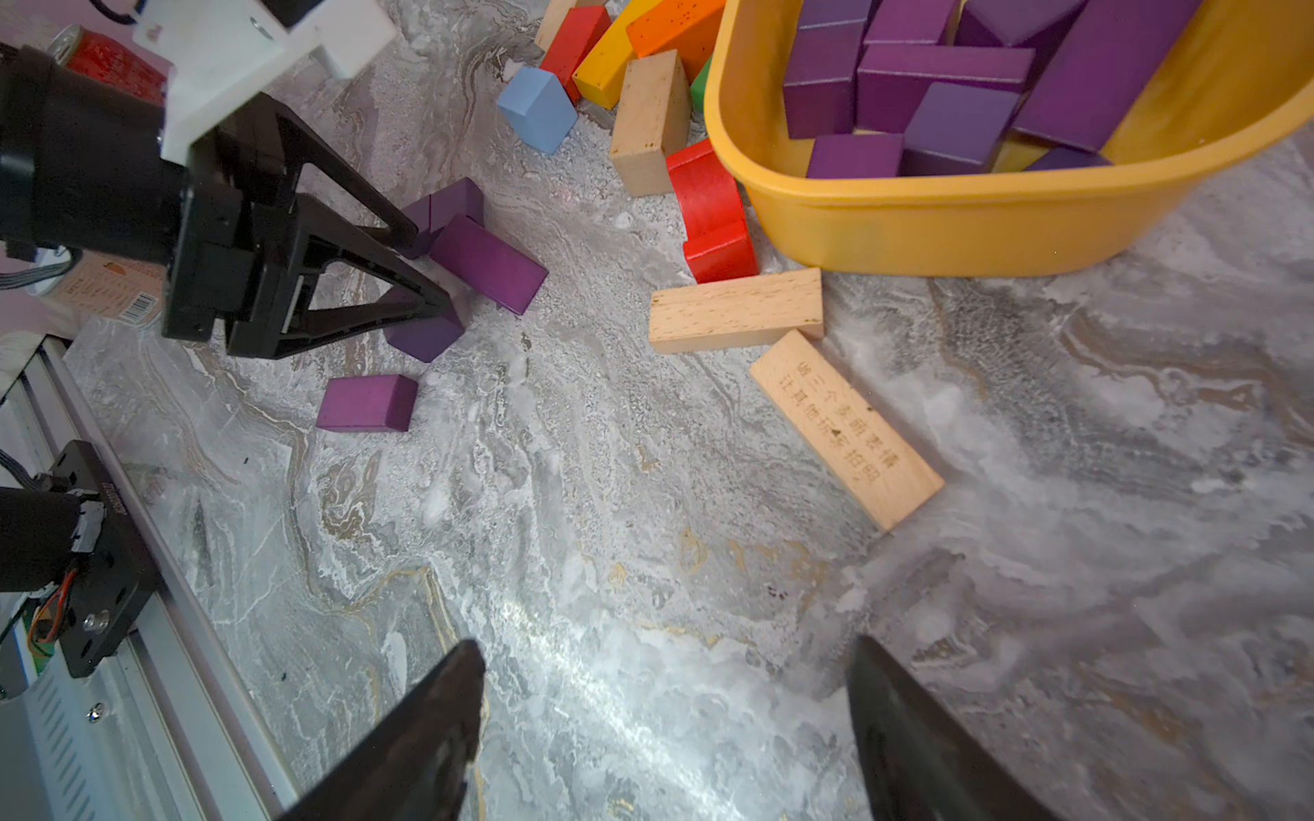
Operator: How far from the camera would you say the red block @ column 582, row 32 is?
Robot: 29.3 cm
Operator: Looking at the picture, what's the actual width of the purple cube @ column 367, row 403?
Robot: 3.1 cm
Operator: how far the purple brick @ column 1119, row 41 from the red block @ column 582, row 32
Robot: 26.8 cm
